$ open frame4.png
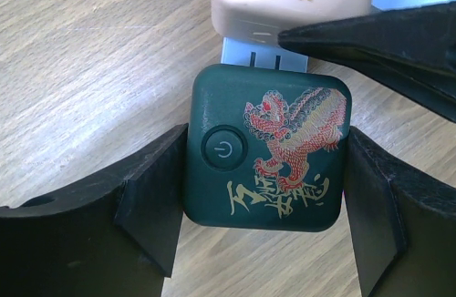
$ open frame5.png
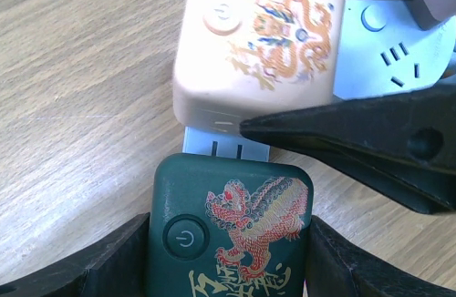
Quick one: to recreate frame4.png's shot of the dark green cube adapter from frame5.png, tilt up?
no
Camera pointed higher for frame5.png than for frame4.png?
yes
